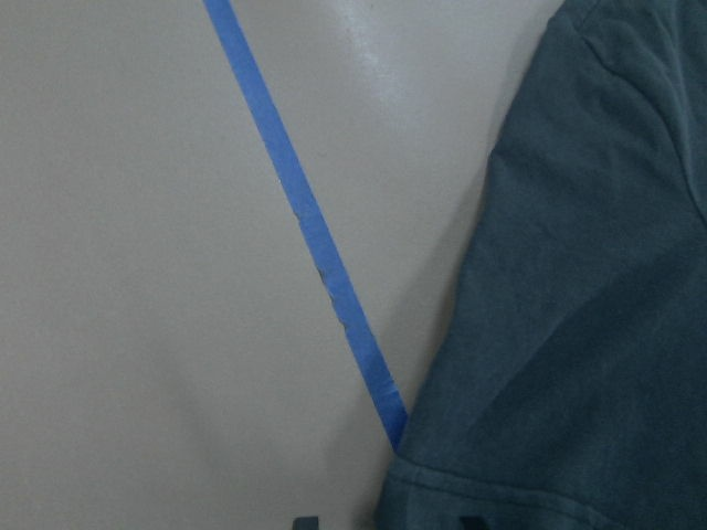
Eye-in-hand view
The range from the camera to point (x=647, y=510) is 0.196 m.
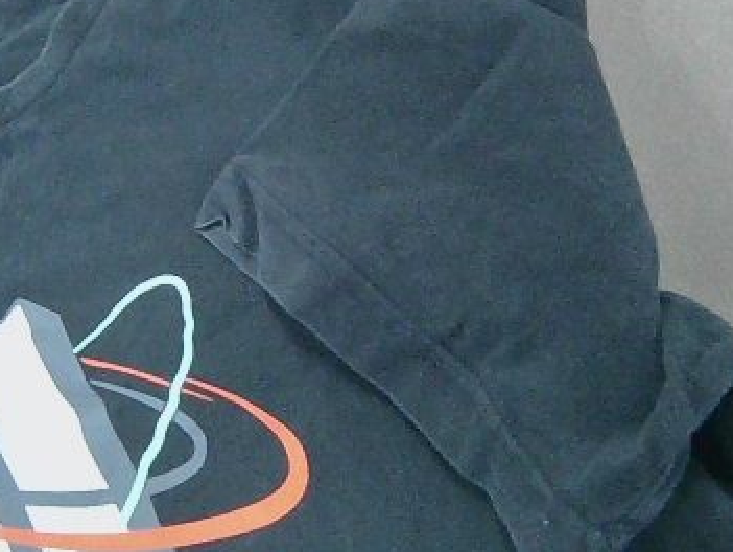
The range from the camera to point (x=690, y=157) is 0.286 m.
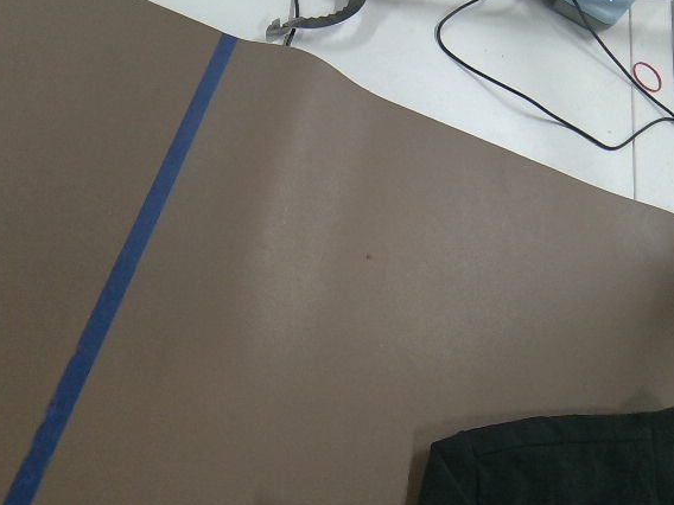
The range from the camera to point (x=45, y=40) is 0.311 m.
